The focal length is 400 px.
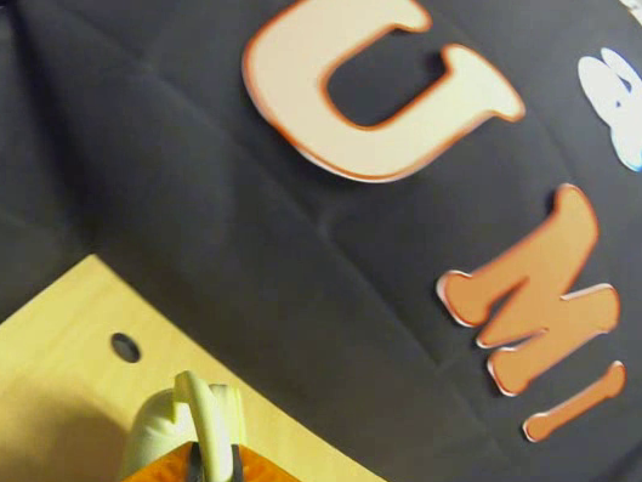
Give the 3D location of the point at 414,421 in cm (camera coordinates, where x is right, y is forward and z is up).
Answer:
(24.4, 80.7, -46.3)

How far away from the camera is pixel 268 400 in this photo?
75.7 cm

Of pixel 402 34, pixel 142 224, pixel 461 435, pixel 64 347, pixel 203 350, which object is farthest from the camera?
pixel 461 435

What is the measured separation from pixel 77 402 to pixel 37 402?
0.058 meters

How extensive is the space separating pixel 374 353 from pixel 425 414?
0.864 feet

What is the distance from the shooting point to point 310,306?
0.664 meters

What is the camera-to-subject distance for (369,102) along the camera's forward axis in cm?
53.8

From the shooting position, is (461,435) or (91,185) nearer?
(91,185)

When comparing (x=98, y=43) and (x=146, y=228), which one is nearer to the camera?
(x=98, y=43)

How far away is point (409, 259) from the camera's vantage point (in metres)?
0.635

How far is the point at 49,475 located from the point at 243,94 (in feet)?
1.939

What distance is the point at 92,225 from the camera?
58.0cm

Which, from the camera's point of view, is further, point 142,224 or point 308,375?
point 308,375

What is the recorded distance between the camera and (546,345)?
728 mm

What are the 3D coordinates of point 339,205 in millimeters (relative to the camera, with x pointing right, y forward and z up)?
(29, 594, 61)

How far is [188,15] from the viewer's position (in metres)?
0.459

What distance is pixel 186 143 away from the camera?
21.26 inches

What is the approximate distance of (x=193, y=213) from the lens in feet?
1.924

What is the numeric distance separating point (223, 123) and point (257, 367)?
0.515 m

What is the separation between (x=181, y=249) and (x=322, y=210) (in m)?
0.242

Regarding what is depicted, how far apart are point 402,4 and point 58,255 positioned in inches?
29.83

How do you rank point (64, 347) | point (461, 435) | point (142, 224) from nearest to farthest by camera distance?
point (64, 347)
point (142, 224)
point (461, 435)

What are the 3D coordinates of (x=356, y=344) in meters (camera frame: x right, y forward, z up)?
(0.071, 0.701, -0.214)
